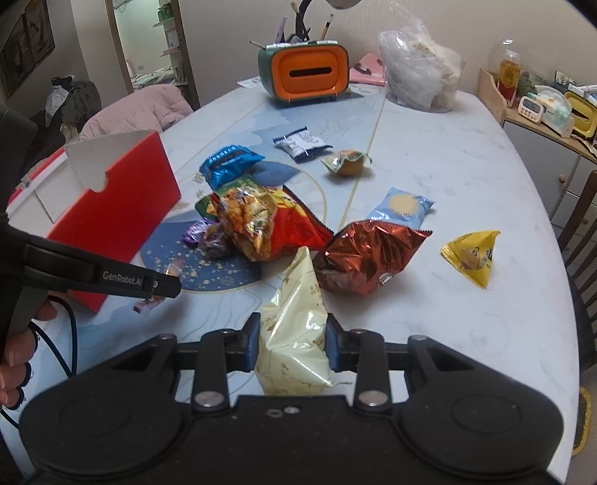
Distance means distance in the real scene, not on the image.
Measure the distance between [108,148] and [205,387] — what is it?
429 mm

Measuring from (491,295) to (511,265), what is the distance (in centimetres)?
6.0

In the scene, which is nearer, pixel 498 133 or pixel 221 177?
pixel 221 177

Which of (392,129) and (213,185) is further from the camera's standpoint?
(392,129)

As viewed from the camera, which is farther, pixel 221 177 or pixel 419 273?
pixel 221 177

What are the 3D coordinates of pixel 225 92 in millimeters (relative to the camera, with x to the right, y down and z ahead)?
(-317, -762, 1125)

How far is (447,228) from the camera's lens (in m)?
0.287

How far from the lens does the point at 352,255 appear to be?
7.95 inches

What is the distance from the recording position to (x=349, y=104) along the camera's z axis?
22.45 inches

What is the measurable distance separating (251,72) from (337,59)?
0.669 metres

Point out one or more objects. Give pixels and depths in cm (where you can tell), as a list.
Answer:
- clear plastic bag (420, 77)
- orange-and-green tissue box (303, 70): 51.5 cm

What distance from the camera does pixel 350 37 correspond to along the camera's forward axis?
30.51 inches

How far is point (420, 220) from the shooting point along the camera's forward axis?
287 millimetres

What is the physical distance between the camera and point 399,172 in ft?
1.198

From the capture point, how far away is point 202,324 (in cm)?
23.5

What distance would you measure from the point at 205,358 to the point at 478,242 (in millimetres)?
250

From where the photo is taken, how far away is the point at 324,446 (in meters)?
0.043

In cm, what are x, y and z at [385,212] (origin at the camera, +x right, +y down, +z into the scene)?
(10.3, -4.6, 29.5)
